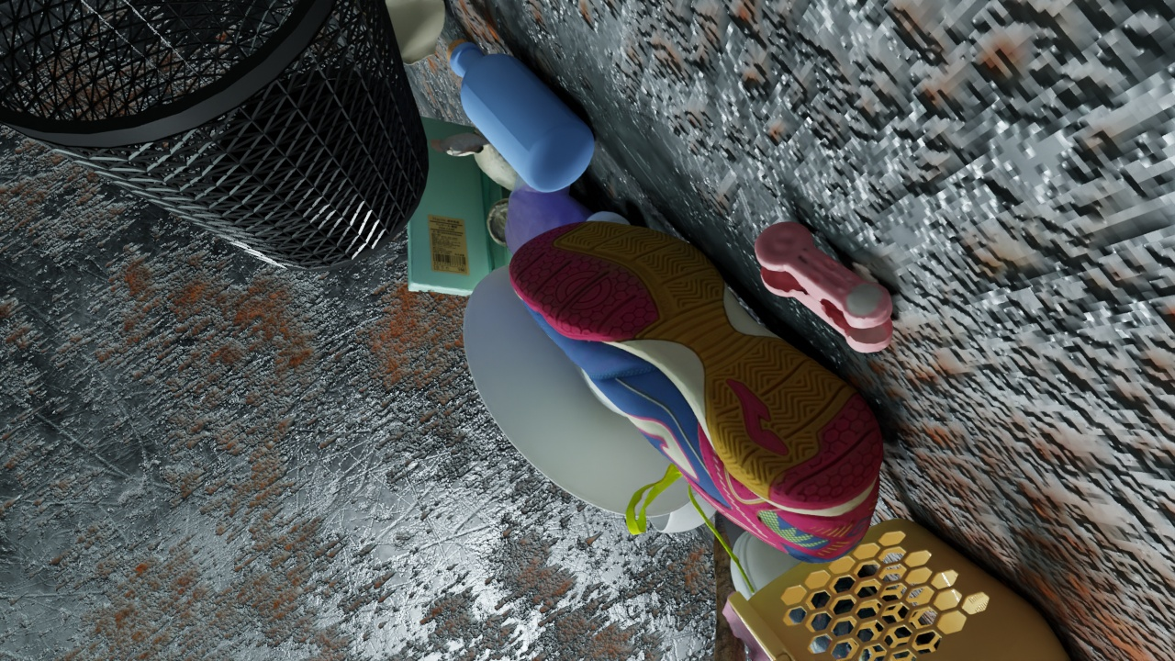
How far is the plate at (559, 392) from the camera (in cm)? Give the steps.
Edges: (475, 287), (671, 522)
Physical size across the line of sight ≈ 23.1 cm
Size in the image = √((671 - 475)² + (522 - 287)²) = 306 px
Focal length ≈ 840 px
Distance from the camera = focal length × physical size / size in the image = 840 × 23.1 / 306 = 63.4 cm
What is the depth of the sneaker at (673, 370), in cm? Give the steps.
Edges: (531, 238), (863, 535)
Physical size across the line of sight ≈ 23.2 cm
Size in the image = √((863 - 531)² + (535 - 238)²) = 445 px
Distance from the camera = focal length × physical size / size in the image = 840 × 23.2 / 445 = 43.8 cm
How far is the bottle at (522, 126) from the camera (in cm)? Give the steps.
Edges: (453, 48), (580, 176)
Physical size across the line of sight ≈ 11.0 cm
Size in the image = √((580 - 453)² + (176 - 48)²) = 180 px
Distance from the camera = focal length × physical size / size in the image = 840 × 11.0 / 180 = 51.3 cm
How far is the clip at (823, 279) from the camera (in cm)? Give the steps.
Edges: (757, 236), (892, 338)
Physical size across the line of sight ≈ 5.8 cm
Size in the image = √((892 - 757)² + (338 - 236)²) = 169 px
Distance from the camera = focal length × physical size / size in the image = 840 × 5.8 / 169 = 28.8 cm
